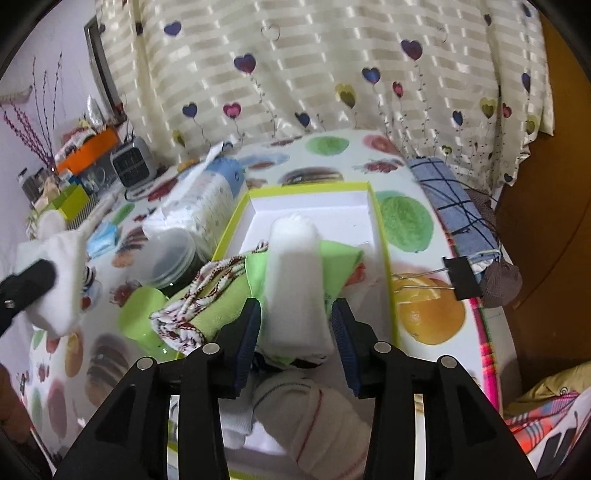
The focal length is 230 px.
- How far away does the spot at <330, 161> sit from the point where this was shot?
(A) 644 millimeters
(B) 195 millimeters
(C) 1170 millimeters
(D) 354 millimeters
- (D) 354 millimeters
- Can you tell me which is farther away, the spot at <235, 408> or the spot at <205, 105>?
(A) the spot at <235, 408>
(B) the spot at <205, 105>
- (B) the spot at <205, 105>
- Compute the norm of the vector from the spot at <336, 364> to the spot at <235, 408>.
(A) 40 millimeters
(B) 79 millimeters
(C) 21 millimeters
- (B) 79 millimeters
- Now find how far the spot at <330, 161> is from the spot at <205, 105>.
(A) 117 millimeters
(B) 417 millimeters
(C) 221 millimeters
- (B) 417 millimeters
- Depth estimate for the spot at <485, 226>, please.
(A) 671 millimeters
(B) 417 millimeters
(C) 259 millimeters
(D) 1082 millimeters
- (B) 417 millimeters
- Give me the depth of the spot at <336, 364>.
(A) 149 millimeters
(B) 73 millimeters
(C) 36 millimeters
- (A) 149 millimeters
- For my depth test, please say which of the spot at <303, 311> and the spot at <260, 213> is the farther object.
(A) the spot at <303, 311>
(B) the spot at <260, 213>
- (B) the spot at <260, 213>
